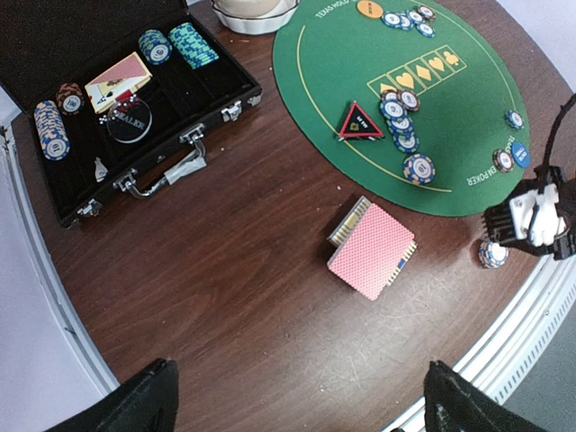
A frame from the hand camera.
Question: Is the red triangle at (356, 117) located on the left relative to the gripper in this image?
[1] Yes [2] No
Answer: [2]

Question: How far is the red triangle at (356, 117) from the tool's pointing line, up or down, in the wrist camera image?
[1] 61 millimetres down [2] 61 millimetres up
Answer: [2]

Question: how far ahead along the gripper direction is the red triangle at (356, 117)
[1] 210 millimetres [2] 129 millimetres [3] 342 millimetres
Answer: [3]

